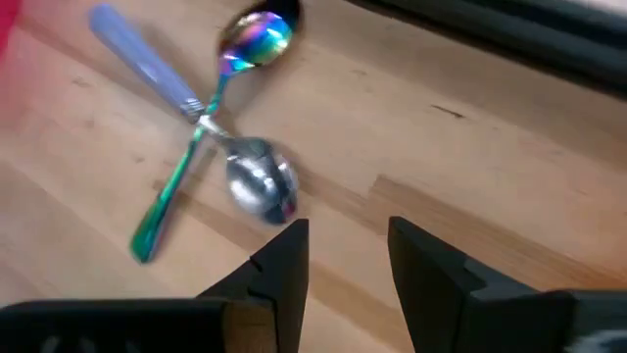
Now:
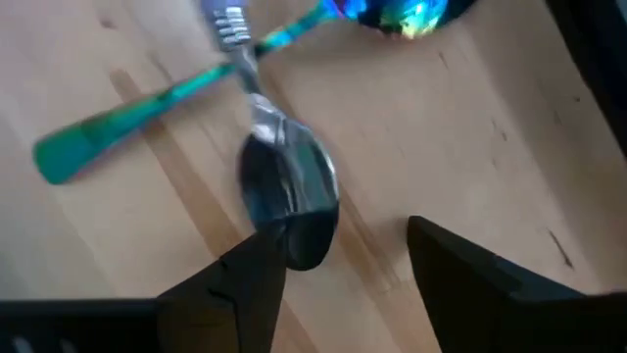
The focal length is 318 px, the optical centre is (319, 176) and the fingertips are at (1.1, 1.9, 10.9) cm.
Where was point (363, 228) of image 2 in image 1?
[346, 191]
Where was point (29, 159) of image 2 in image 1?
[129, 257]
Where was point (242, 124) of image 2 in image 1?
[224, 163]
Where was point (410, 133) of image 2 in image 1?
[317, 110]
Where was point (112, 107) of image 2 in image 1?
[153, 200]
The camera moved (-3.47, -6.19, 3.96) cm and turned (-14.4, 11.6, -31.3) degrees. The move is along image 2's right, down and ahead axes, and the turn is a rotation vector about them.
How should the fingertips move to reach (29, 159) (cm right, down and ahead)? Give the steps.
Match in image 1: (129, 257)
Lens distortion: small
With the camera's turn undone = (129, 257) rotated by (14.4, -11.6, 31.3) degrees = (33, 37)
Disparity in y = 37 - 159 = -122 px
Pixels from centre = 37 - 176 = -139 px
Depth = (focal length × move down - pixels from centre × move ahead) / disparity = (318 × (-6.19) - (-139) × 3.96) / (-122) = (-1968.42 - (-550.44)) / (-122) = -1417.98 / (-122) = 11.6 cm
Right of the camera = (x - centre x) × depth / focal length = (29 - 319) × 11.6 / 318 = -10.6 cm
Down from the camera = (y - centre y) × depth / focal length = (159 - 176) × 11.6 / 318 = -0.6 cm
Offset = (right, down, depth) - fingertips = (-10.6, -0.6, 11.6) - (1.1, 1.9, 10.9) = (-11.7, -2.5, 0.7) cm
Would the fingertips close on that exact spot? no
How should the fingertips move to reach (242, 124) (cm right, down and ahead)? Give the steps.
Match in image 1: (224, 163)
Lens distortion: small
With the camera's turn undone = (224, 163) rotated by (14.4, -11.6, 31.3) degrees = (190, 4)
Disparity in y = 4 - 124 = -120 px
Pixels from centre = 4 - 176 = -172 px
Depth = (focal length × move down - pixels from centre × move ahead) / disparity = (318 × (-6.19) - (-172) × 3.96) / (-120) = (-1968.42 - (-681.12)) / (-120) = -1287.3 / (-120) = 10.7 cm
Right of the camera = (x - centre x) × depth / focal length = (242 - 319) × 10.7 / 318 = -2.6 cm
Down from the camera = (y - centre y) × depth / focal length = (124 - 176) × 10.7 / 318 = -1.7 cm
Offset = (right, down, depth) - fingertips = (-2.6, -1.7, 10.7) - (1.1, 1.9, 10.9) = (-3.7, -3.6, -0.2) cm
Would the fingertips close on that exact spot? no
